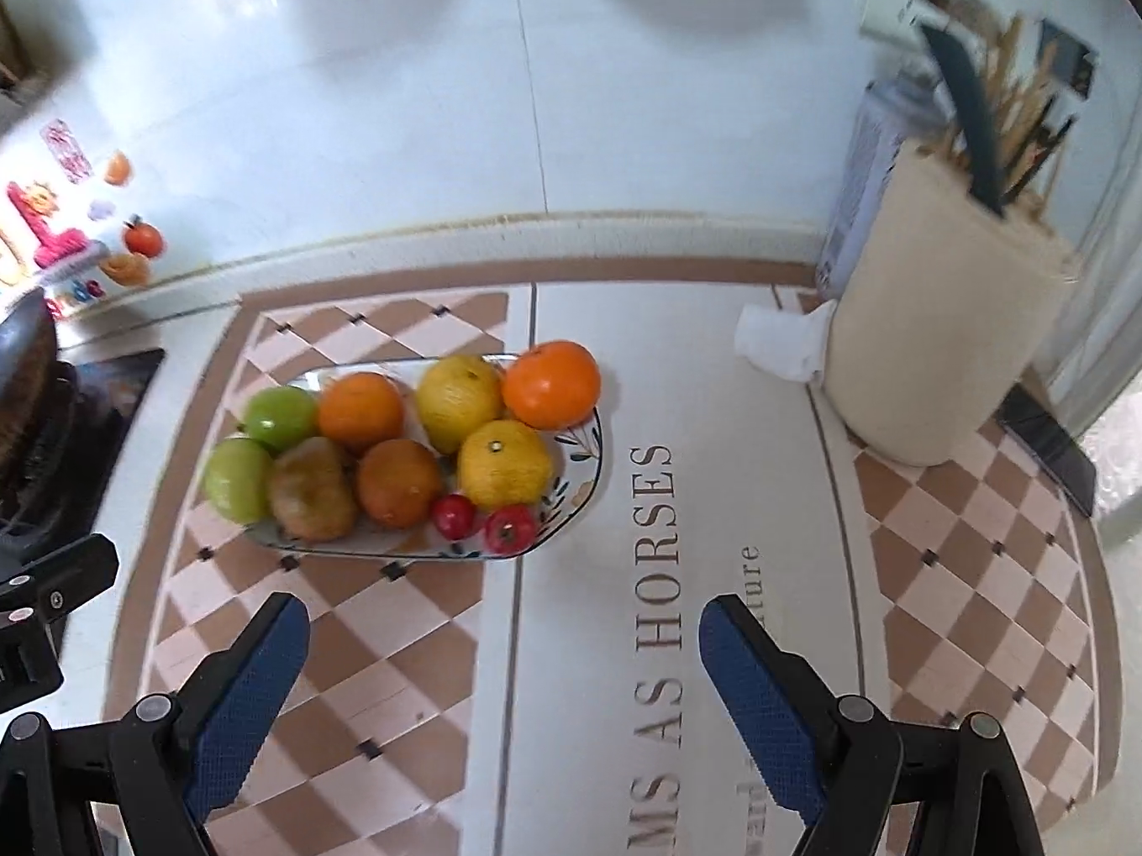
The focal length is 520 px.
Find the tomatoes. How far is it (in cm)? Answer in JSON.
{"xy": [511, 530], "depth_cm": 29.1}
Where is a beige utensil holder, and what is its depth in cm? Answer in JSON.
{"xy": [944, 339], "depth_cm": 22.5}
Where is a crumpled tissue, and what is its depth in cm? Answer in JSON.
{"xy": [780, 343], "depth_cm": 37.2}
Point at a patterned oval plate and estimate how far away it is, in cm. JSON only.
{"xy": [582, 474], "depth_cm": 32.8}
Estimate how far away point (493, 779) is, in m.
0.260
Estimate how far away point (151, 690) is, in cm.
30.6
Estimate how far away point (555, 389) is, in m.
0.307
